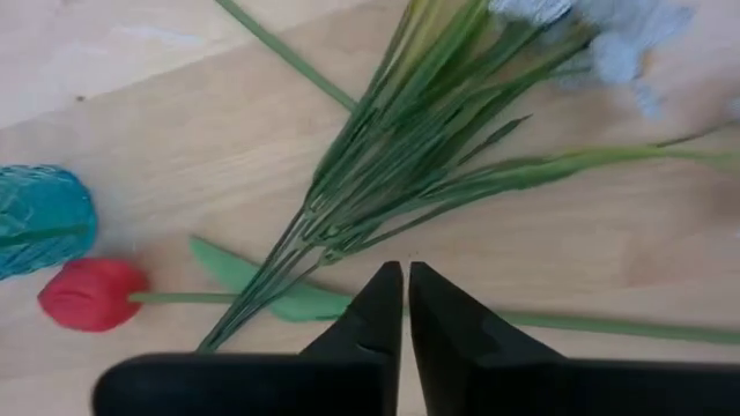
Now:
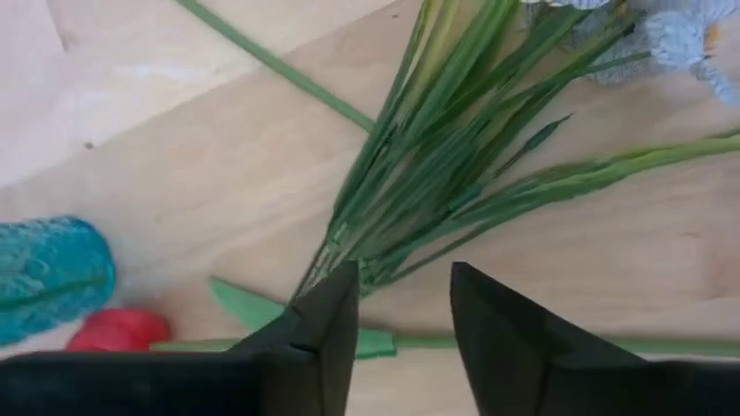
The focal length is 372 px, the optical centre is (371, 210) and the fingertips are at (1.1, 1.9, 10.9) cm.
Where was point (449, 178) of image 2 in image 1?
[418, 161]
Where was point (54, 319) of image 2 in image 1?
[36, 262]
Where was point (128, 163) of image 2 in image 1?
[119, 119]
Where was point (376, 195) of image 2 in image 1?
[351, 170]
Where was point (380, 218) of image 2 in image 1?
[354, 192]
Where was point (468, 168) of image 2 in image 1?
[437, 153]
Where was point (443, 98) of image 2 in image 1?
[418, 88]
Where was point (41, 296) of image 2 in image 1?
[24, 238]
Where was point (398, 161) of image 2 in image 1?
[374, 140]
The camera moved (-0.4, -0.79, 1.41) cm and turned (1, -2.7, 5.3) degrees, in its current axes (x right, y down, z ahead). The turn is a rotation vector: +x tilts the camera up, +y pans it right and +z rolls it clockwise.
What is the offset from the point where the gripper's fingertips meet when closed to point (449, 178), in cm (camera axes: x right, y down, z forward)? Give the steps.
In image 1: (418, 161)
Lens distortion: small
Without the rotation = (418, 161) rotated by (-1, 2.7, -5.3) degrees = (431, 162)
Parallax in x = 431 − 449 = -18 px
Pixels from centre = 431 − 371 = 60 px
Depth = (focal length × move right − pixels from centre × move ahead) ÷ parallax = (372 × (-0.4) − 60 × 1.41) ÷ (-18) = (-148.8 − 84.6) ÷ (-18) = -233.4 ÷ (-18) = 13.0 cm
Right of the camera = (x − centre x) × depth ÷ focal length = (449 − 371) × 13.0 ÷ 372 = 2.7 cm
Down from the camera = (y − centre y) × depth ÷ focal length = (178 − 210) × 13.0 ÷ 372 = -1.1 cm
From the fingertips = (right, down, depth) − fingertips = (2.7, -1.1, 13.0) − (1.1, 1.9, 10.9) = (1.6, -3.0, 2.1) cm
If I closed now, would that point be between the fingertips? no
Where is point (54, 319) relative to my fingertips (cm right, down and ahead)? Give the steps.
In image 1: (36, 262)
Lens distortion: small
Without the rotation = (36, 262) rotated by (-1, 2.7, -5.3) degrees = (72, 295)
Parallax in y = 295 − 319 = -24 px
Pixels from centre = 295 − 210 = 85 px
Depth = (focal length × move down − pixels from centre × move ahead) ÷ parallax = (372 × (-0.79) − 85 × 1.41) ÷ (-24) = (-293.88 − 119.85) ÷ (-24) = -413.73 ÷ (-24) = 17.2 cm
Right of the camera ≈ -14.8 cm
Down from the camera ≈ 5.1 cm
From the fingertips = (right, down, depth) − fingertips = (-14.8, 5.1, 17.2) − (1.1, 1.9, 10.9) = (-15.9, 3.2, 6.3) cm
If I closed now, would that point be between the fingertips? no
